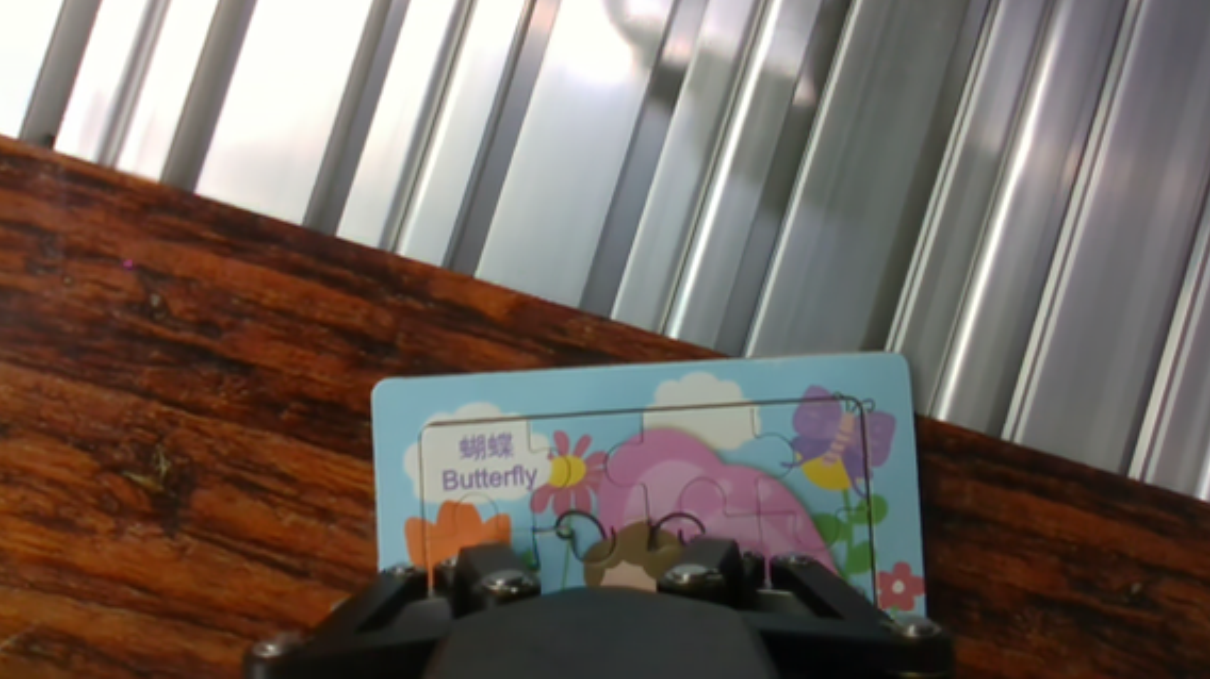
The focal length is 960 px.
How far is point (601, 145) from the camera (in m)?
0.27
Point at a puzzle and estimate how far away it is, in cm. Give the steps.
Position in the image: (589, 465)
Opposite edges: (380, 503), (915, 482)
Apparent size = sqrt((915 - 380)^2 + (503 - 482)^2) = 535 px
Real size: about 14.6 cm
Distance from the camera = focal length * real size / apparent size = 960 * 14.6 / 535 = 26.2 cm
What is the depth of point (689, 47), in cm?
27.4
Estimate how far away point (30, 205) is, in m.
0.26
